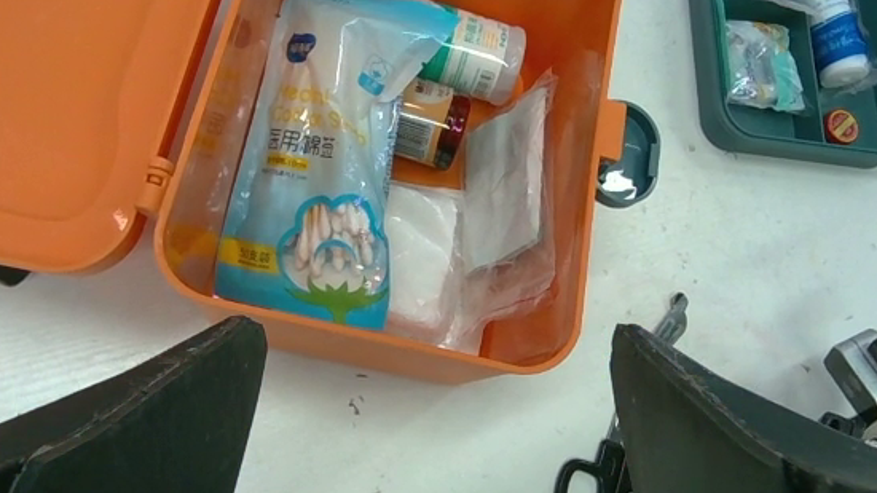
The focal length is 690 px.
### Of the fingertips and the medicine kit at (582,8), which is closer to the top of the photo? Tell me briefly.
The medicine kit at (582,8) is nearer the top of the photo than the fingertips.

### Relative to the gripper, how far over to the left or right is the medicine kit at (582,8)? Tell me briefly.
For the medicine kit at (582,8): 2.5 in to the right.

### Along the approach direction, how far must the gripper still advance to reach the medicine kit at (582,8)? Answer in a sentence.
It's 9.0 in.

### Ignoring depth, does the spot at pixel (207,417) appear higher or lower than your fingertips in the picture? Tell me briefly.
The spot at pixel (207,417) is lower in the picture.

